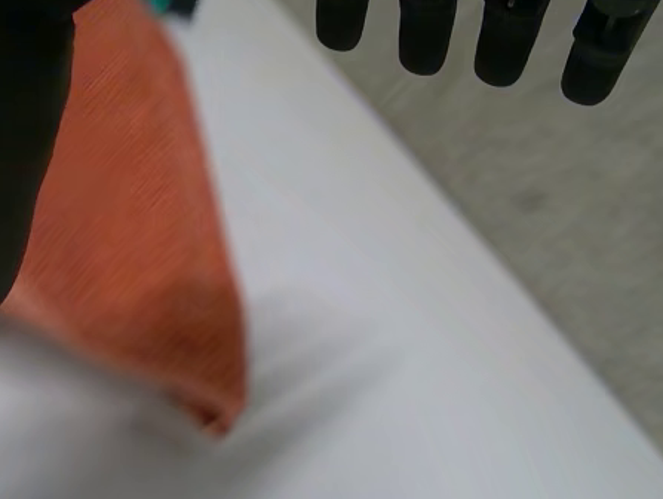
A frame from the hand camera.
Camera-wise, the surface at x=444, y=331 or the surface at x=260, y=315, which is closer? The surface at x=260, y=315
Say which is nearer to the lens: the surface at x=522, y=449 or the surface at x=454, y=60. The surface at x=522, y=449
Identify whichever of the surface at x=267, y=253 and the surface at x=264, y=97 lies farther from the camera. The surface at x=264, y=97
